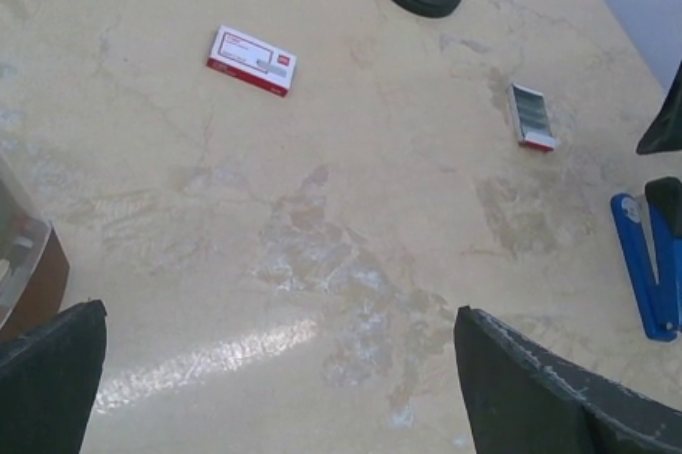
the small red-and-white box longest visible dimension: 6.6 cm
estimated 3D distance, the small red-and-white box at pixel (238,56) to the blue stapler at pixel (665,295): 43.0 cm
